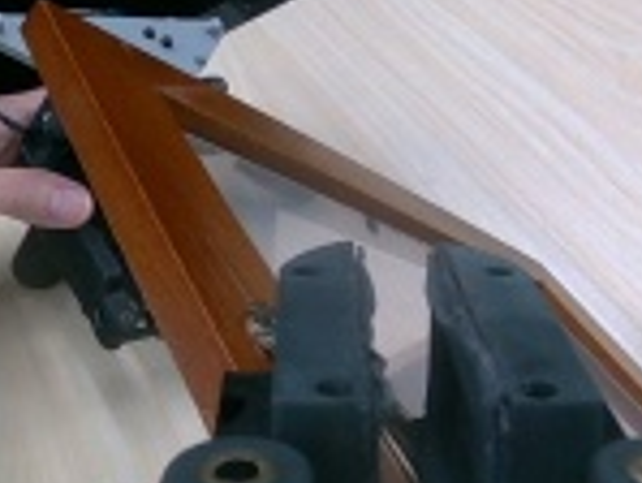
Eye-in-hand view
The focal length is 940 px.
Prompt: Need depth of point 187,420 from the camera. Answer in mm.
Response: Around 390 millimeters

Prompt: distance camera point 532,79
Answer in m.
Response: Around 0.478 meters

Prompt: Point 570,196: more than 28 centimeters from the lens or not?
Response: Yep

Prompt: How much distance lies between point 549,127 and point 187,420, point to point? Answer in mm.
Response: Around 219 millimeters

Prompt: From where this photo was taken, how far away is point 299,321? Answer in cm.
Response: Around 9.3 centimeters

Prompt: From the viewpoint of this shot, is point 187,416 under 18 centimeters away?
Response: Nope

